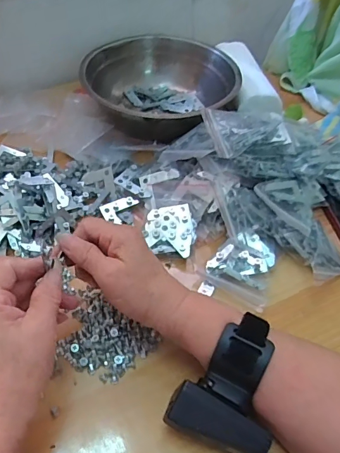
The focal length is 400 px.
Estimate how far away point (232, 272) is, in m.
0.38
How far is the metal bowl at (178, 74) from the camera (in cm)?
57.5
